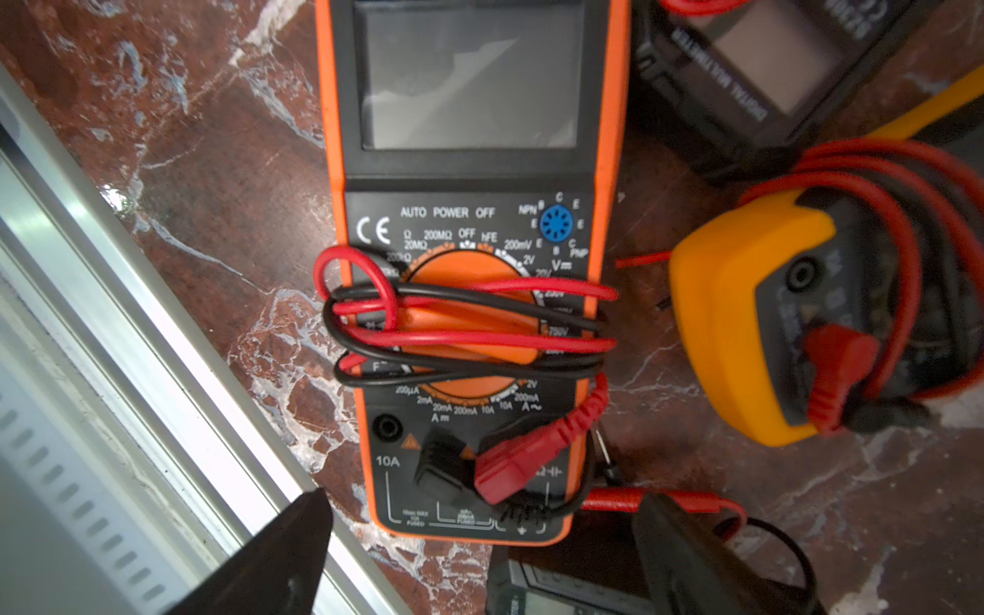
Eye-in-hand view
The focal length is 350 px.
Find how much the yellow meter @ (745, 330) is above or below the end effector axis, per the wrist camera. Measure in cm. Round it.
4 centimetres up
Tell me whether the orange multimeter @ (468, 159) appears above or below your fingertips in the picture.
above
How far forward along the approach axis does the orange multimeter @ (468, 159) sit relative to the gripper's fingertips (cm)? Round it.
4 centimetres
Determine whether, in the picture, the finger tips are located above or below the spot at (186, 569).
above
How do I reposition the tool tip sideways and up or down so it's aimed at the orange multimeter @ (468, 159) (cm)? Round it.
0 centimetres to the left / 8 centimetres up
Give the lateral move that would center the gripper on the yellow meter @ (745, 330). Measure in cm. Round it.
7 centimetres to the right
